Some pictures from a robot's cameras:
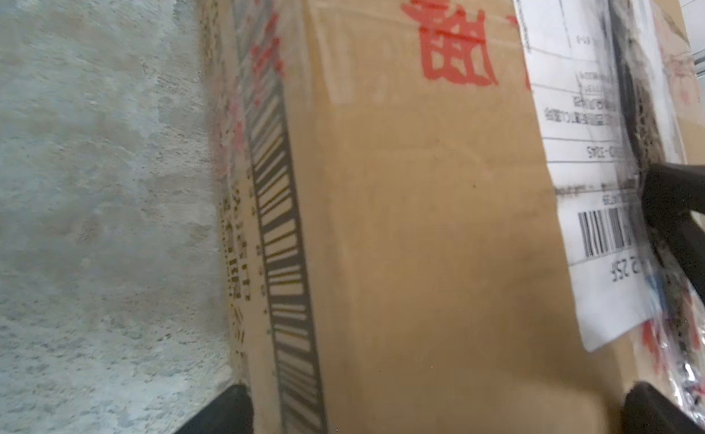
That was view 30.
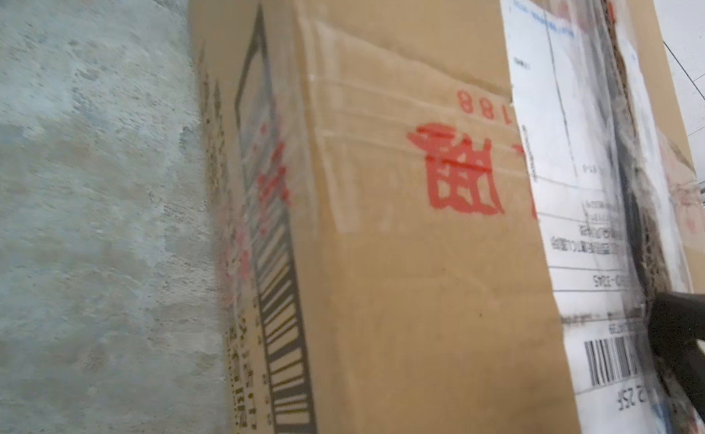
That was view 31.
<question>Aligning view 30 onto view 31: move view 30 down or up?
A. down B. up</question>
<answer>A</answer>
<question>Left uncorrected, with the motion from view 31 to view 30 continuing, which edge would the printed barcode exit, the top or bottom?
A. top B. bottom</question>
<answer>A</answer>
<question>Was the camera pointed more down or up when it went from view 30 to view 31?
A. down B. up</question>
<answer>B</answer>
